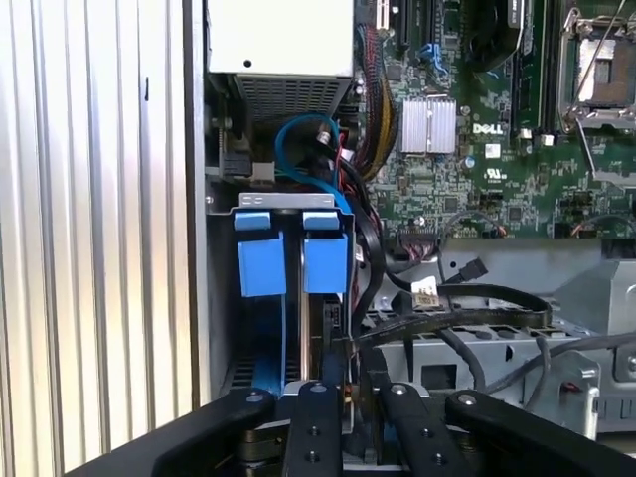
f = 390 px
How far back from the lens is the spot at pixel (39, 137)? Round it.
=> The depth is 31 centimetres.
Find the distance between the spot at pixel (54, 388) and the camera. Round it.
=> 33 centimetres from the camera.
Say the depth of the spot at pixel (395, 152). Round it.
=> The depth is 32 centimetres.
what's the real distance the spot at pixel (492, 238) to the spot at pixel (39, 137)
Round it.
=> Estimated: 38 centimetres.
